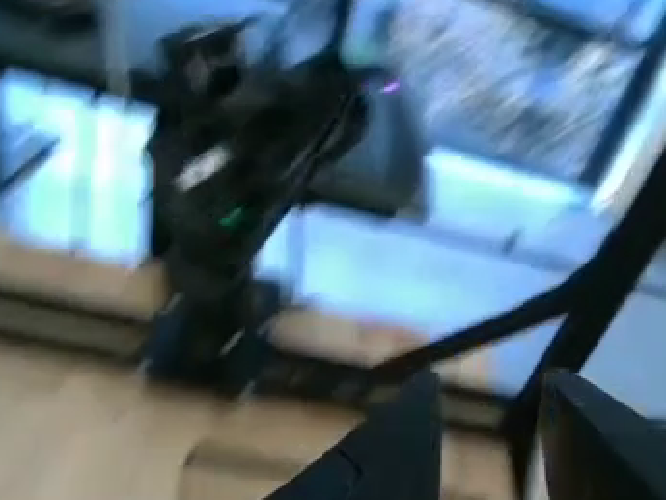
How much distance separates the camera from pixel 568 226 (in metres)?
3.267

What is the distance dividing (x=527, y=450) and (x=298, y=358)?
287mm

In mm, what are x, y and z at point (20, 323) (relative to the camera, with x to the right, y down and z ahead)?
(-318, 78, 700)

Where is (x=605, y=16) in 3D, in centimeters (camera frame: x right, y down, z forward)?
(134.0, -115.7, 297.9)

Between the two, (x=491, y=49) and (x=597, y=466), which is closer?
(x=597, y=466)

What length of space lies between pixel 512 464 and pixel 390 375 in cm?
17.5

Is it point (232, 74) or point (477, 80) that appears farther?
point (477, 80)

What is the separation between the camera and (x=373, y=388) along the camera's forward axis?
717 millimetres

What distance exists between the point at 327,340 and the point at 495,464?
24.9 centimetres

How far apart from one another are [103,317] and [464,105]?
9.433 feet

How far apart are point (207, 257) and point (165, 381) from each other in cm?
19.7

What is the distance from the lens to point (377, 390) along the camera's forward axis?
28.15 inches

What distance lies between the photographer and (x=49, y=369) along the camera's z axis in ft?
2.198

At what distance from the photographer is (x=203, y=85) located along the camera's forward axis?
0.478m

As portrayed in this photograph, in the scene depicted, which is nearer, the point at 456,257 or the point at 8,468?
the point at 8,468

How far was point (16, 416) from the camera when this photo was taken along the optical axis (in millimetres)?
617

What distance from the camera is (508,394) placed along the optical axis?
741 mm

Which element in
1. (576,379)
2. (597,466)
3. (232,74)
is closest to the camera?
(597,466)

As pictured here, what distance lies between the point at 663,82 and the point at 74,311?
3174 mm

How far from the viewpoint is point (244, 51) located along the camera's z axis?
493 mm

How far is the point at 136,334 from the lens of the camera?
2.357 feet

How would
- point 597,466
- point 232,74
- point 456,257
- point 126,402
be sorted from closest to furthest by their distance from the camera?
point 597,466, point 232,74, point 126,402, point 456,257

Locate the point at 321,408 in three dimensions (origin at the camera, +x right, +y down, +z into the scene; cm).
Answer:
(-1.1, 17.7, 70.1)
